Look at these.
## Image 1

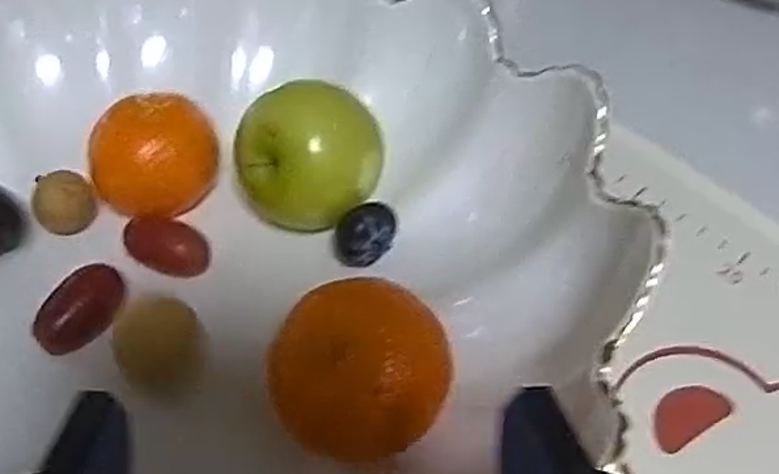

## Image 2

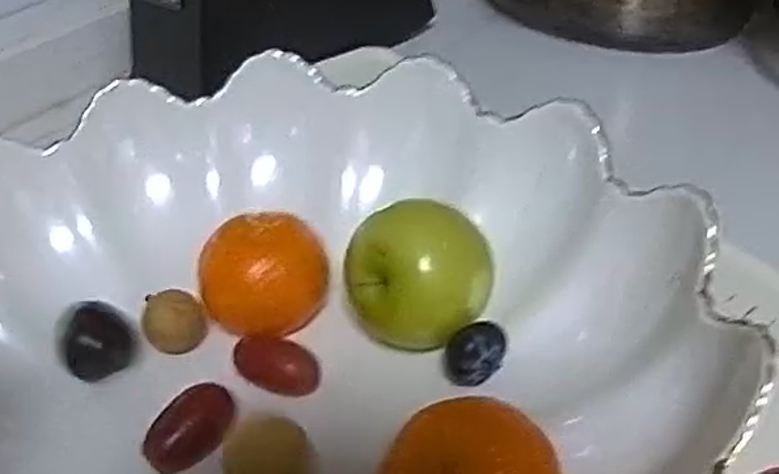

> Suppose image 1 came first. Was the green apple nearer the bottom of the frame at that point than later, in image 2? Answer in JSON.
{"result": "no"}
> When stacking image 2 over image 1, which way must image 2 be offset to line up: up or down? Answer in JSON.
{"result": "up"}
